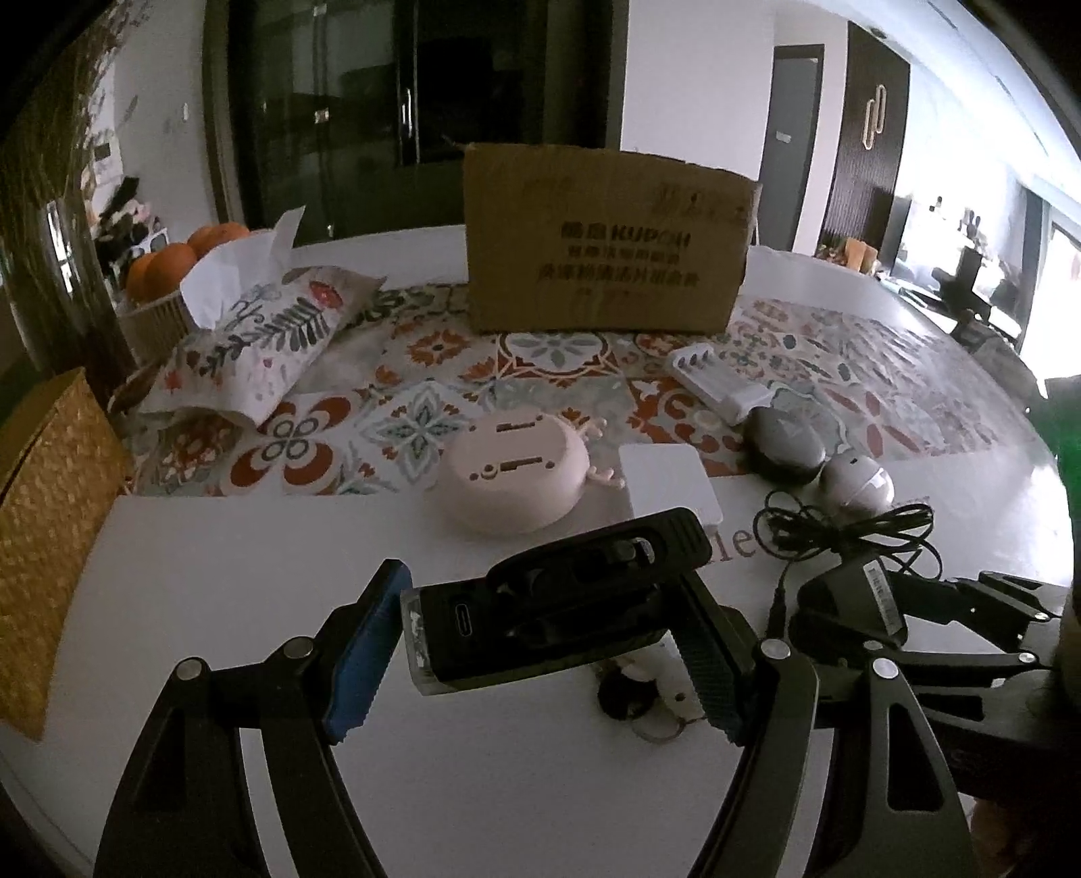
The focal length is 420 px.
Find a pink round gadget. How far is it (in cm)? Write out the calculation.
Pixel: (515, 471)
Endpoints: (437, 494), (586, 451)
Apparent size = √((586 − 437)² + (494 − 451)²) = 155 px
Real size ≈ 7.0 cm
Distance = focal length × real size ÷ apparent size = 420 × 7.0 ÷ 155 = 19.0 cm
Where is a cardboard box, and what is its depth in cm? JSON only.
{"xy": [580, 239], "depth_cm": 26.6}
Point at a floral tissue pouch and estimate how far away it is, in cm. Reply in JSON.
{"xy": [238, 367], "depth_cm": 21.1}
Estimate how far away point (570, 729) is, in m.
0.132
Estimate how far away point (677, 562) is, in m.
0.084
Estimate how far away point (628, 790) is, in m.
0.114
